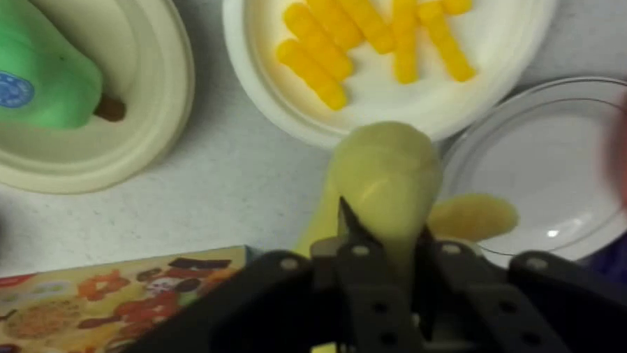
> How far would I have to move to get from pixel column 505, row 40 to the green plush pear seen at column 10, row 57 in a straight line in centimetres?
25.9 cm
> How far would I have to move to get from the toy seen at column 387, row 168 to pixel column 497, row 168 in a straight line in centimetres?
22.9 cm
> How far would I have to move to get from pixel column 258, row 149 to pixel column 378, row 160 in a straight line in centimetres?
19.1 cm
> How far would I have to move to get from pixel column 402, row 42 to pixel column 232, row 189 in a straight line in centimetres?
14.7 cm
